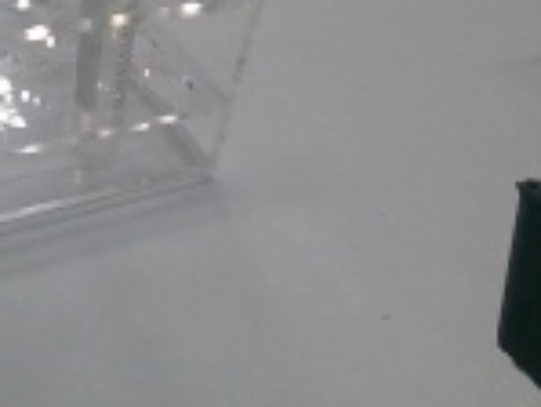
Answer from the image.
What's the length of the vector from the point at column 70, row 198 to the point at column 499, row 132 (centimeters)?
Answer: approximately 18.2 centimeters
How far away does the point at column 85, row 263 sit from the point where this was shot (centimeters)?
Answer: approximately 23.0 centimeters
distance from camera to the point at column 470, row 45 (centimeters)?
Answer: approximately 38.4 centimeters
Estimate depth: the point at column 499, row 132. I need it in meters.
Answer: approximately 0.337 meters
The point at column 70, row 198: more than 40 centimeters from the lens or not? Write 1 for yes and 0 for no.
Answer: 0
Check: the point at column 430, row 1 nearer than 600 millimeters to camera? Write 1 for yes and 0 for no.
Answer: 1
